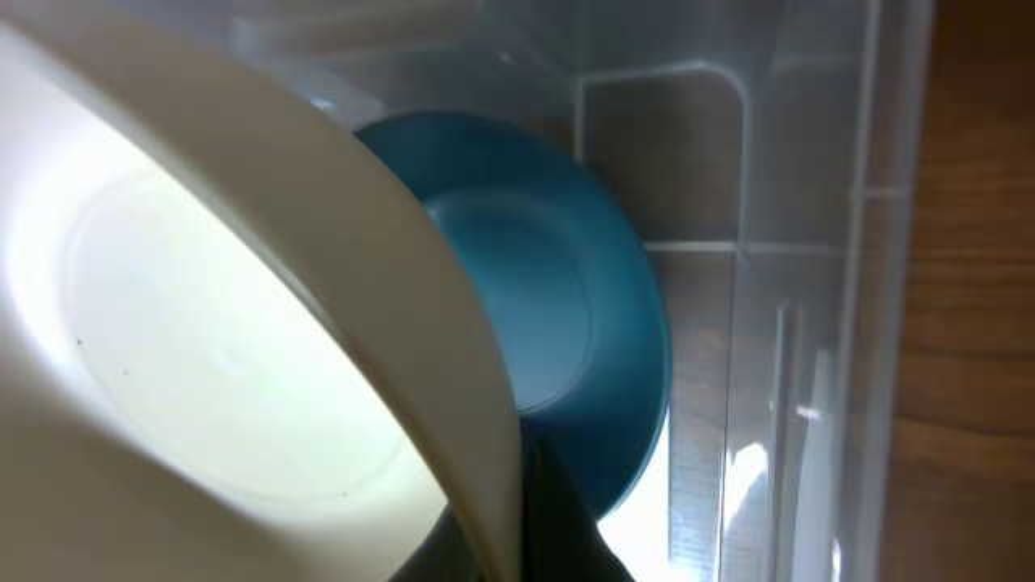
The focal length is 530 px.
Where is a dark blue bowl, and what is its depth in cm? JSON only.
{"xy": [547, 244], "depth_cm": 20.4}
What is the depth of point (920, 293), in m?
0.199
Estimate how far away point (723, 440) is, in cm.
23.0
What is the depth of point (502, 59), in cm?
23.7
